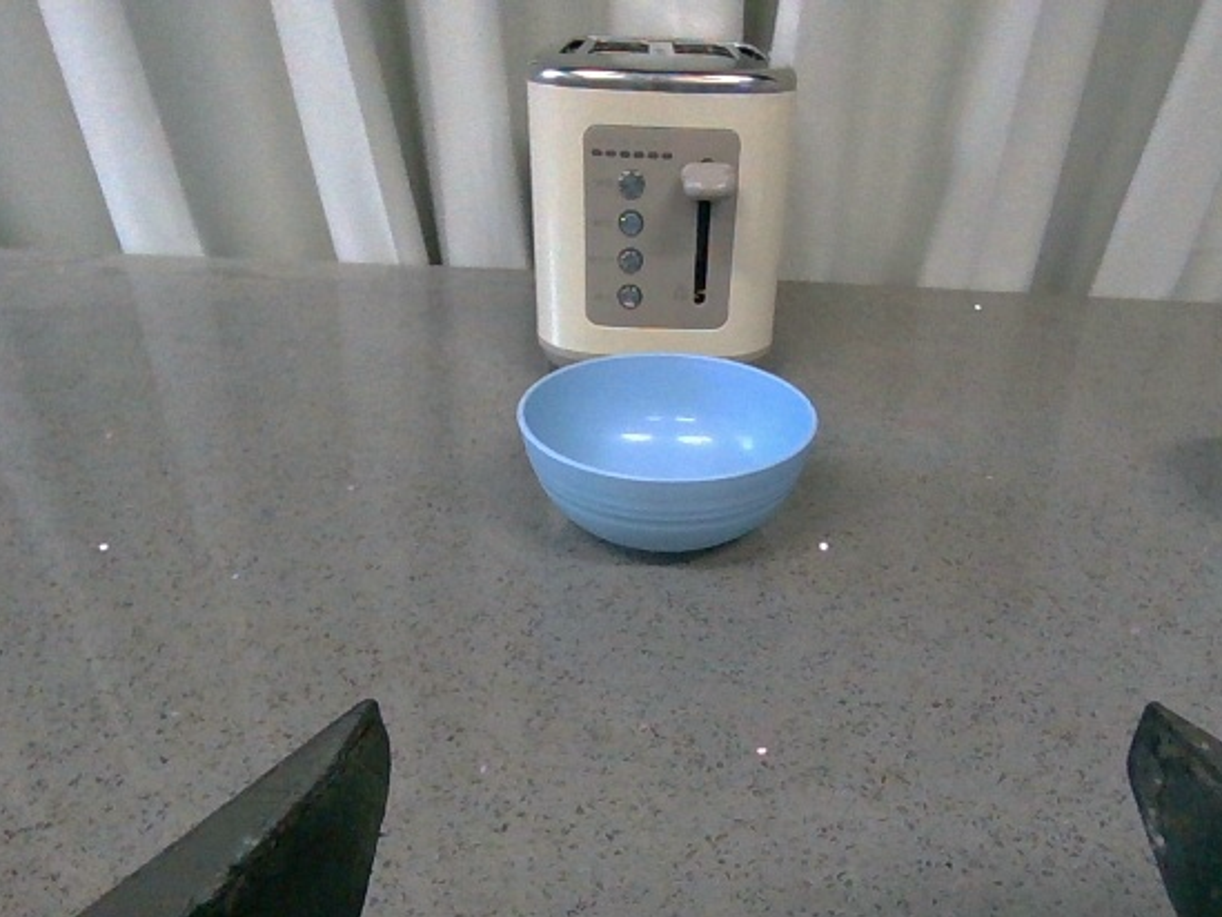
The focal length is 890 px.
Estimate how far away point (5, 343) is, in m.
0.60
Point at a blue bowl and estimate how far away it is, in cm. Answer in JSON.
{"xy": [664, 446], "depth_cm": 46.8}
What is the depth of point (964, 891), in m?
0.26
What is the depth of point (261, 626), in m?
0.35
